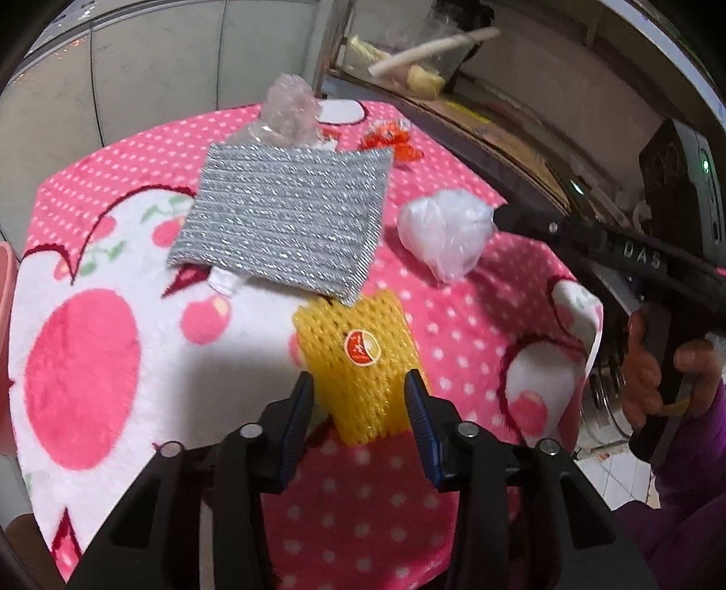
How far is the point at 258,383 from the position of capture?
5.00 inches

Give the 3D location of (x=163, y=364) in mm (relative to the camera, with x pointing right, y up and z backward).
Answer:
(-102, -29, -116)

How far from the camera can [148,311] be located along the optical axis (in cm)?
12.8

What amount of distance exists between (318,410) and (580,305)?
27.0 centimetres

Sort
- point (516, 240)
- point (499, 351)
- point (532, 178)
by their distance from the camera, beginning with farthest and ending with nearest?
point (532, 178) → point (516, 240) → point (499, 351)

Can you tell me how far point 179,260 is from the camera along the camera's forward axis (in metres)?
0.14

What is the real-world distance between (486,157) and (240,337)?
1.345 ft

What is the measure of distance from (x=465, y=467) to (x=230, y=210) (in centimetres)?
16.6

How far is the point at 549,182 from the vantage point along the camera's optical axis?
0.33m

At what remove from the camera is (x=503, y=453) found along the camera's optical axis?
69 mm

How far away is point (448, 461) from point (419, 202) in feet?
0.50

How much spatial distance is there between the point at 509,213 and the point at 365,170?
0.285 feet

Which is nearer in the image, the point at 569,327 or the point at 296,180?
the point at 296,180

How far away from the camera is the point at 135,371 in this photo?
109 mm

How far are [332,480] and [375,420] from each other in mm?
35

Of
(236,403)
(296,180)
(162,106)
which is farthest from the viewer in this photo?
(162,106)

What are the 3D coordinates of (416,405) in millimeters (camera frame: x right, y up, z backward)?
(21, -36, -97)

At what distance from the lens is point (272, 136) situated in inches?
5.32

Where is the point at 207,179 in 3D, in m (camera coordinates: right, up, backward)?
(-0.098, 0.082, -0.145)

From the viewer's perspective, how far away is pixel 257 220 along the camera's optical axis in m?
0.14

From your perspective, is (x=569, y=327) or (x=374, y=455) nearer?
(x=374, y=455)

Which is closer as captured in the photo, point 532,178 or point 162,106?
point 532,178

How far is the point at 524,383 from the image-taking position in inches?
6.17
